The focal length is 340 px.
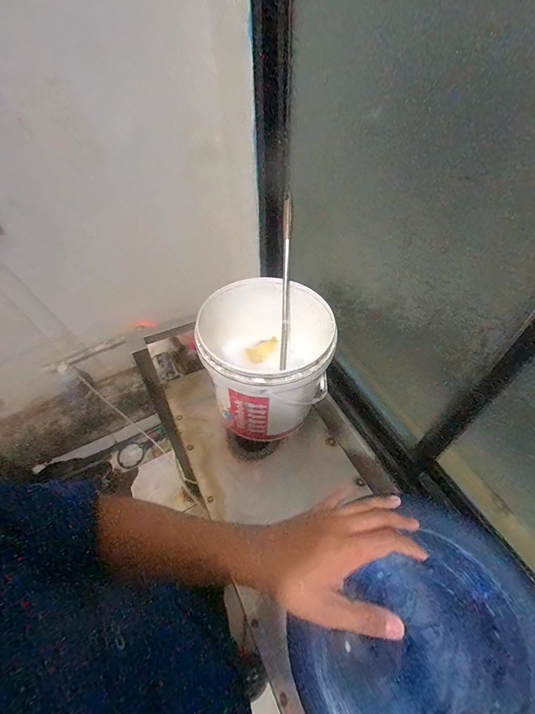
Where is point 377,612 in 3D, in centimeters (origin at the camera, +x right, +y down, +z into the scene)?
(9.4, 21.9, 28.7)

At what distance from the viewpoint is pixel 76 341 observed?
1.168m

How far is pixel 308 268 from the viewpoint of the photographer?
2.603ft

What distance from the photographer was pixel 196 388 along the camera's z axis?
100.0 centimetres

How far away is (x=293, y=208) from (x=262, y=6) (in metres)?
0.349

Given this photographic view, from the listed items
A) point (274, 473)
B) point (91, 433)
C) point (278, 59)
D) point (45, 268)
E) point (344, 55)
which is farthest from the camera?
point (91, 433)

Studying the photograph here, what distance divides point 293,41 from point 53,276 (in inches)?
35.05

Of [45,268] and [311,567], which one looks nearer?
[311,567]

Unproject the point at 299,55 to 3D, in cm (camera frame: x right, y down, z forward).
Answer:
(6.1, -58.5, 65.1)

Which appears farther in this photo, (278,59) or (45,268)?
(45,268)

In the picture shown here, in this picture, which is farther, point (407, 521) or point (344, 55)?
point (344, 55)

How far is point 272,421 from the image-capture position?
84.6cm

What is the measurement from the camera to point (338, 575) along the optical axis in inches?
11.93

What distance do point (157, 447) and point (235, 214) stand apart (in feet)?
3.570

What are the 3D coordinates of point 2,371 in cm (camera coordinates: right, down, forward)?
(-86.3, 4.7, 109.5)

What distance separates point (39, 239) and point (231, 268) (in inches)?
24.02

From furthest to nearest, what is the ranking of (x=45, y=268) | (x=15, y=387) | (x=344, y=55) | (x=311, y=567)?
(x=15, y=387) > (x=45, y=268) > (x=344, y=55) > (x=311, y=567)

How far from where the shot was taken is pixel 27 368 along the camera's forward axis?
3.630ft

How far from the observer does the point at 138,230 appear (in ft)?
3.154

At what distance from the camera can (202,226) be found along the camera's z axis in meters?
1.036

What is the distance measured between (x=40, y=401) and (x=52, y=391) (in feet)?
0.174

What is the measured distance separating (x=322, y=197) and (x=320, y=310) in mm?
245

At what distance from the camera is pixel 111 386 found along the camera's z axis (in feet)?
4.247
